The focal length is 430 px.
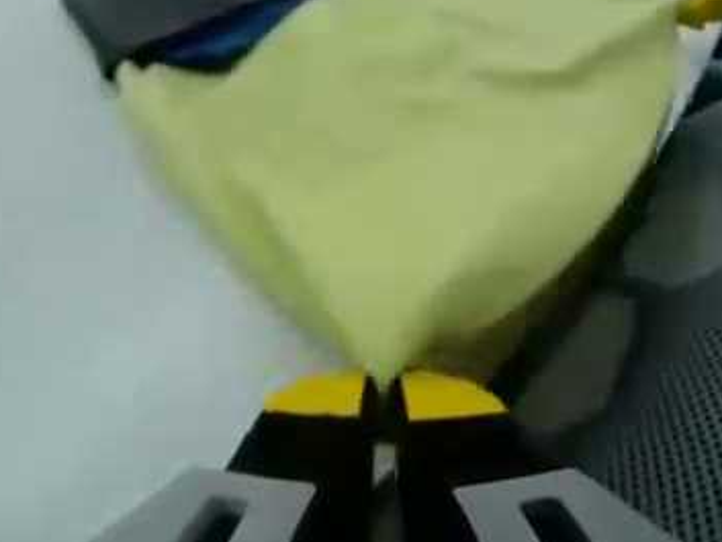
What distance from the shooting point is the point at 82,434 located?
14.2 centimetres

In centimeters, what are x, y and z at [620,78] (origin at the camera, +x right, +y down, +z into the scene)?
(14.4, -10.0, 19.1)

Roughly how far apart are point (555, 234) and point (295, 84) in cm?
13.7

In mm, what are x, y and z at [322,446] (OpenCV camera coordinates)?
(-8, 36, 82)

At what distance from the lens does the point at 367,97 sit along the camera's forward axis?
190 mm

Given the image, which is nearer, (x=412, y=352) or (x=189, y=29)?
(x=412, y=352)

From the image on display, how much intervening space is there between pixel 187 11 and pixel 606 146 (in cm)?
24.7

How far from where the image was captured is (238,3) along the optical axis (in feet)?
0.71

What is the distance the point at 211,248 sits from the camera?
170 millimetres

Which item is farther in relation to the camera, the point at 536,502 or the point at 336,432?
the point at 336,432

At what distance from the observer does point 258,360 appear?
15.5 cm

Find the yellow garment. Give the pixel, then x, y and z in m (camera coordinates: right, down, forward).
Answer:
(424, 136), at (0.027, -0.058, 0.180)

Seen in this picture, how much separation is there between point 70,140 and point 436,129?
192mm

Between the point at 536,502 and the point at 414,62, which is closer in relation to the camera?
the point at 536,502

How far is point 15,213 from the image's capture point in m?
0.17

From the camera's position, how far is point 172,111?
0.618ft

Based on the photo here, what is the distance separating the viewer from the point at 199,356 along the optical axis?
155 millimetres

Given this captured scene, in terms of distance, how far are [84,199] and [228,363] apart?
4.26 inches
